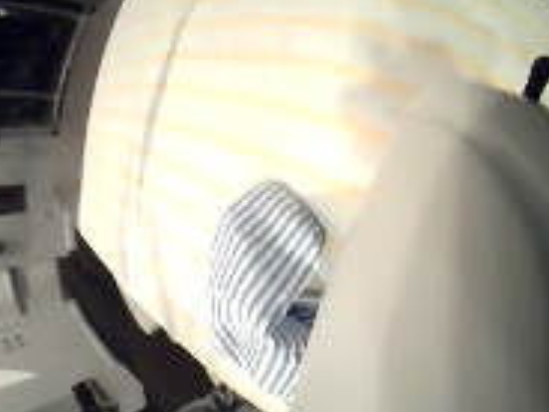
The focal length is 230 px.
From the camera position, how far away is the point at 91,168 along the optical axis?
0.55 meters

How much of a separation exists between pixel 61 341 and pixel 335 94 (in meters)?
3.79

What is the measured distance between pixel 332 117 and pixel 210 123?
0.17 meters

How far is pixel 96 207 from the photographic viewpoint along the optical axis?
1.768 ft

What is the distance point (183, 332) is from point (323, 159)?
415 millimetres

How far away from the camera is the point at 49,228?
6.742ft

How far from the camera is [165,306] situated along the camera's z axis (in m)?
0.42

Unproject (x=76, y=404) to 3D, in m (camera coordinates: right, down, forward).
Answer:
(-2.192, 2.151, 1.370)

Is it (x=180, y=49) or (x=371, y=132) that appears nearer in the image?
(x=371, y=132)

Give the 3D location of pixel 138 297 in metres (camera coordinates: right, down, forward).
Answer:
(-0.327, 0.215, 0.472)

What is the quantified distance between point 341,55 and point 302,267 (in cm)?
21.9

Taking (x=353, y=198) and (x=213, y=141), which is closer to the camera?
(x=353, y=198)

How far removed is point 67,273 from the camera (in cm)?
227.8

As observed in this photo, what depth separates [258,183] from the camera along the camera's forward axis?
27.7 cm

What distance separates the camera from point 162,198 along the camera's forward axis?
38.5 cm

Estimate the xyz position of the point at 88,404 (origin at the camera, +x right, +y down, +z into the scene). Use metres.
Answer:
(-1.998, 2.094, 1.402)

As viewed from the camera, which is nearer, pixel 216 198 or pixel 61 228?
pixel 216 198

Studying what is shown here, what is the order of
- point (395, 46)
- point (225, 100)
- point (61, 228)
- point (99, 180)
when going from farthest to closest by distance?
1. point (61, 228)
2. point (99, 180)
3. point (225, 100)
4. point (395, 46)

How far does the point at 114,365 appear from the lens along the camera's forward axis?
2034 millimetres

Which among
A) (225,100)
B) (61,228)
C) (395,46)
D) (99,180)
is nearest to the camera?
(395,46)

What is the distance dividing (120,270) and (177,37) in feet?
1.78

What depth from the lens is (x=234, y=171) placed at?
0.970 feet

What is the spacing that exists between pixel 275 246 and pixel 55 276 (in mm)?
3996
